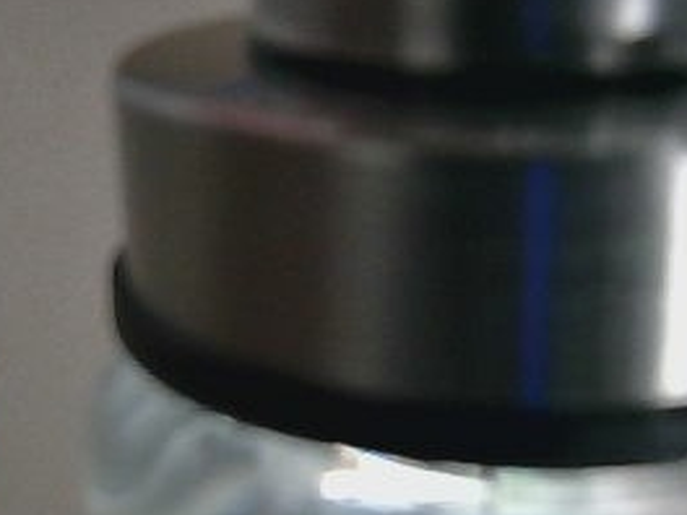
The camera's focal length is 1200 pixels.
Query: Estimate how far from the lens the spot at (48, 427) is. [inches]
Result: 14.2 inches.
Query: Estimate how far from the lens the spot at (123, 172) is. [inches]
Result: 14.9 inches.
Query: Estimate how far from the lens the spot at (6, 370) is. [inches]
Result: 13.3 inches.
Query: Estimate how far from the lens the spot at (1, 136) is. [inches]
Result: 12.6 inches.
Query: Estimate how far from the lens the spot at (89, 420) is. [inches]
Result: 15.0 inches.
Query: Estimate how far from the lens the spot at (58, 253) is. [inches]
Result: 13.9 inches.
